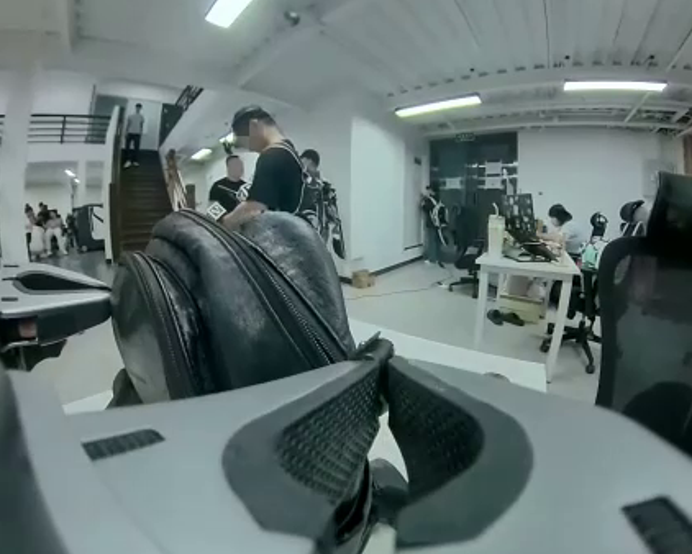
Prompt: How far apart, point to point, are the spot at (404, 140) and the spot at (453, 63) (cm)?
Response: 177

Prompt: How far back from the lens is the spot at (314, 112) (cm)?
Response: 327

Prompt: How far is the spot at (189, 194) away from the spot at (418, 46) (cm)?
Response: 438

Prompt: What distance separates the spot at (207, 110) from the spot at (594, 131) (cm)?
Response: 622

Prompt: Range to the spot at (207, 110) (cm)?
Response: 329

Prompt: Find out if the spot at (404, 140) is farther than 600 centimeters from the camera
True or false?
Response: False

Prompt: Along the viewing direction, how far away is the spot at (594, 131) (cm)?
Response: 222

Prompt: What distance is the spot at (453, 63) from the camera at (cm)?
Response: 206

